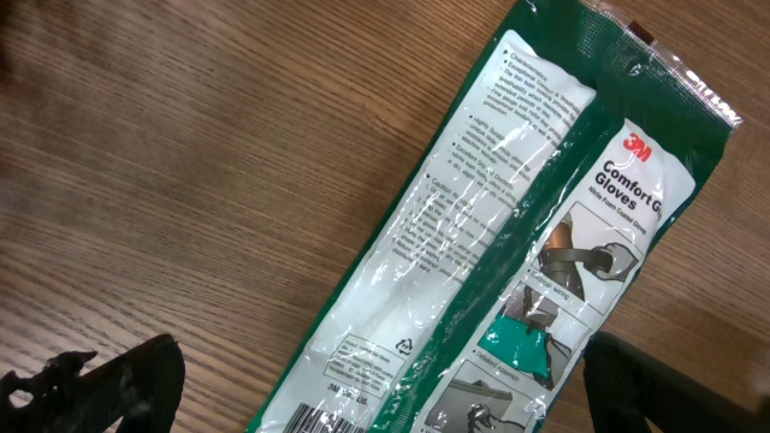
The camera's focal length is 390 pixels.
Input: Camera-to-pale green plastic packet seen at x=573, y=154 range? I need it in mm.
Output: about 187 millimeters
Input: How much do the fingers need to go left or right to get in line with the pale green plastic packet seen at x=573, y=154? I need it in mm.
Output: 90 millimeters to the right
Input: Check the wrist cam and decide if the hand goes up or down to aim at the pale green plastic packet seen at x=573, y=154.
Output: up
